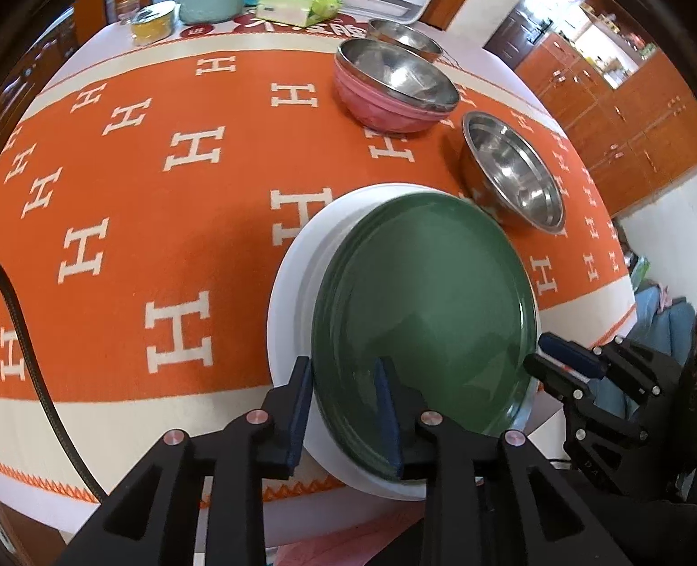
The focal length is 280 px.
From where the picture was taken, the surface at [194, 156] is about 17.8 centimeters away.
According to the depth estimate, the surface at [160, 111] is 18.1 centimeters from the camera.
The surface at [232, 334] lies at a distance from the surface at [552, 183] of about 35.5 centimeters.
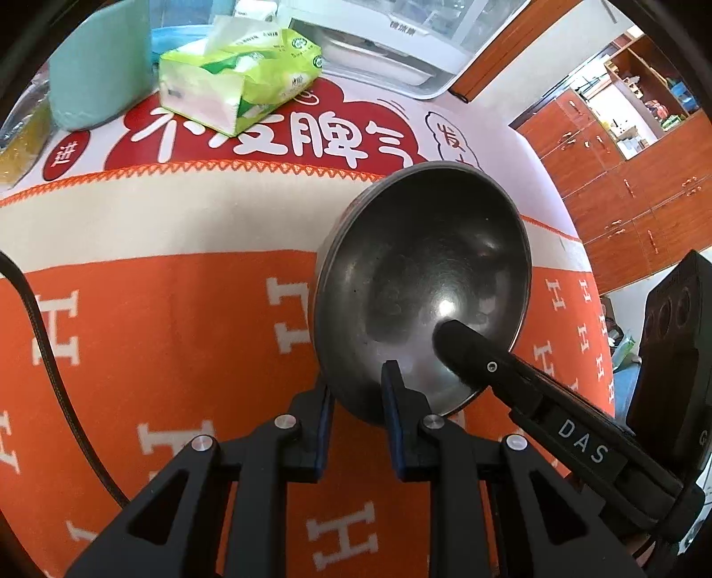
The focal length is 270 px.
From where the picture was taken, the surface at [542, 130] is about 135.1 centimeters away.
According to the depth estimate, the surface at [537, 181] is 42.5 centimeters from the camera.
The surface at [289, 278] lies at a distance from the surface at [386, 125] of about 21.9 centimeters.
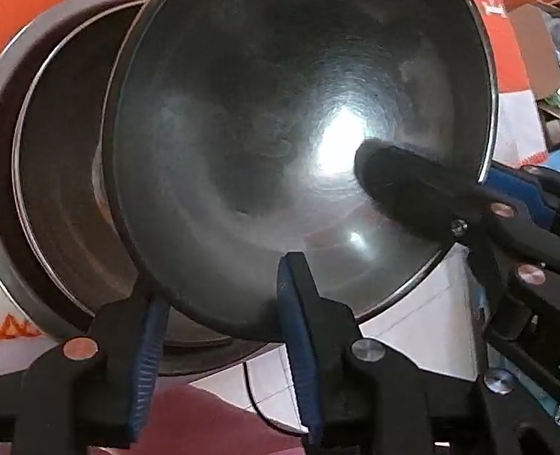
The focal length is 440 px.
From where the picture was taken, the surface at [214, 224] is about 12.2 centimeters away.
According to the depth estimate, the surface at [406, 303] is 135.3 centimeters from the camera.
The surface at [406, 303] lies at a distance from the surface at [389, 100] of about 130.5 centimeters.
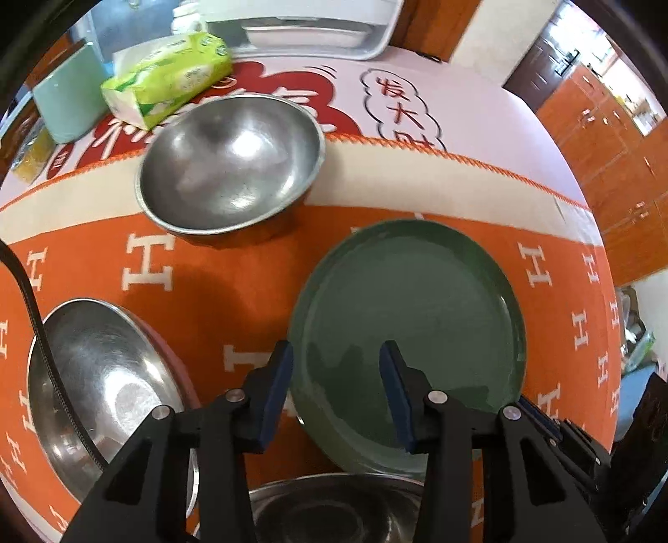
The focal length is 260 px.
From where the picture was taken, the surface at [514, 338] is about 15.9 centimeters away.
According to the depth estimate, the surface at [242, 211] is 14.2 centimeters from the camera.
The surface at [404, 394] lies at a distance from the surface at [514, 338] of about 14.1 centimeters.
